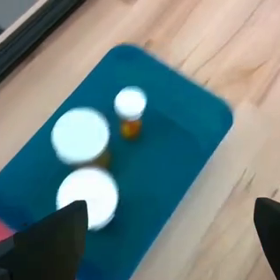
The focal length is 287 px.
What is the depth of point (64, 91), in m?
0.320
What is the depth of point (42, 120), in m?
0.308
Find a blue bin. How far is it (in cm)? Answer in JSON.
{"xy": [177, 151], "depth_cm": 30.3}
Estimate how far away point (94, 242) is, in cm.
27.4
